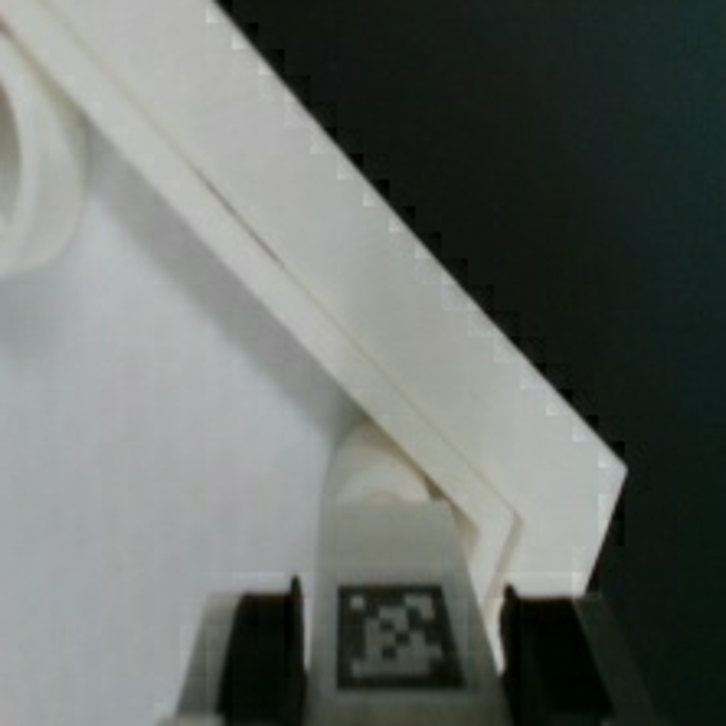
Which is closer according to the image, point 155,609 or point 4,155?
point 4,155

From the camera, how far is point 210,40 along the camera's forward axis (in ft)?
0.396

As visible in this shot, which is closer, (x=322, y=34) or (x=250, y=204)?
(x=250, y=204)

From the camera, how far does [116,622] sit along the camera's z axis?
0.529 feet

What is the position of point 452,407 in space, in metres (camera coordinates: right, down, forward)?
(0.023, 0.006, 0.132)

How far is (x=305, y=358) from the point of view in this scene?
0.154 metres

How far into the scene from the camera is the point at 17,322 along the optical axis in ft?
0.495

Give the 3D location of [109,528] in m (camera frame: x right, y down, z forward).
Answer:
(-0.077, 0.028, 0.158)

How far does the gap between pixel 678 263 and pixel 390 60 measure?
0.095 m

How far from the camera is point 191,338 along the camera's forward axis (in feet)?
0.501

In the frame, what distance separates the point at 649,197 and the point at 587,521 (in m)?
0.062

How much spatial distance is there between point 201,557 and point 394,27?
10.6 centimetres

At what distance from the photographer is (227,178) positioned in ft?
0.407

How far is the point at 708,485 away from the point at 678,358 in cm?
2.7

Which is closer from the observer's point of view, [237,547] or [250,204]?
[250,204]

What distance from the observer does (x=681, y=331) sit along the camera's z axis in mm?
161

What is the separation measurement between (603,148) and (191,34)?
4.62 inches

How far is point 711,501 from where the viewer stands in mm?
167

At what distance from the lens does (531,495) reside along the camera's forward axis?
136 mm

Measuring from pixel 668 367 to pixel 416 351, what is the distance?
0.088 m

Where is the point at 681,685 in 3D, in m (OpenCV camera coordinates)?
(0.107, 0.061, 0.173)
